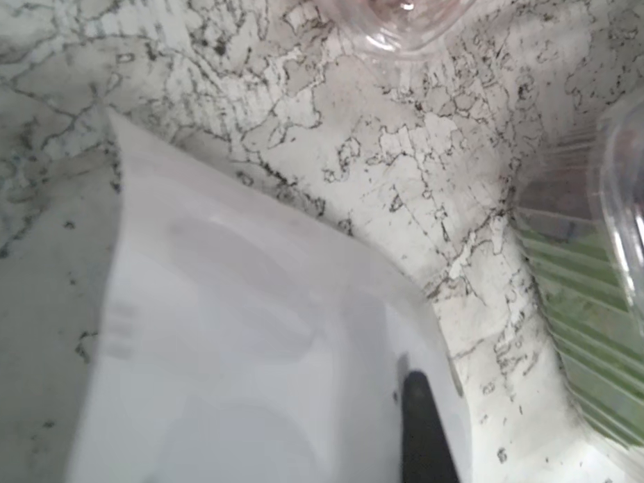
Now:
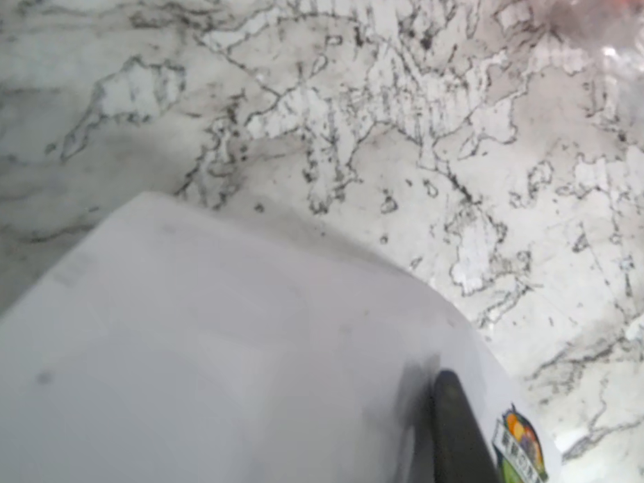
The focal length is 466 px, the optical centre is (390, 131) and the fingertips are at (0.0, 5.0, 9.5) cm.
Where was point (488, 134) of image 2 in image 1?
[293, 122]
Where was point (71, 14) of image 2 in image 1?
out of view
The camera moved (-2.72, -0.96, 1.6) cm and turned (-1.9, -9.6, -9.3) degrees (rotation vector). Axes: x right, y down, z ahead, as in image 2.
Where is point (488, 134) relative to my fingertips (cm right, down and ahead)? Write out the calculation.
Match in image 1: (293, 122)
Lens distortion: small
Corrected for the turn = (293, 122) rotated by (1.9, 9.6, 9.3) degrees = (376, 98)
Parallax in x = 376 - 488 = -112 px
Pixels from centre = 376 - 390 = -14 px
Depth = (focal length * move right - pixels from centre * move ahead) / parallax = (466 * (-2.72) - (-14) * 1.6) / (-112) = (-1267.52 - (-22.4)) / (-112) = -1245.12 / (-112) = 11.1 cm
Right of the camera = (x - centre x) * depth / focal length = (488 - 390) * 11.1 / 466 = 2.3 cm
Down from the camera = (y - centre y) * depth / focal length = (134 - 131) * 11.1 / 466 = 0.1 cm
Offset = (right, down, depth) - fingertips = (2.3, 0.1, 11.1) - (0.0, 5.0, 9.5) = (2.3, -4.9, 1.6) cm
Would closing now pinch that exact spot? no
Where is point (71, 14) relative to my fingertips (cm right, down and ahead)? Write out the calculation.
Match in image 1: out of view, so can't triangulate
Depth by eye: about 8.8 cm
Right of the camera = (x - centre x) * depth / focal length = (71 - 390) * 8.8 / 466 = -6.0 cm
Down from the camera = (y - centre y) * depth / focal length = (14 - 131) * 8.8 / 466 = -2.2 cm
Offset = (right, down, depth) - fingertips = (-6.0, -2.2, 8.8) - (0.0, 5.0, 9.5) = (-6.0, -7.2, -0.7) cm
Would closing now pinch that exact spot? no
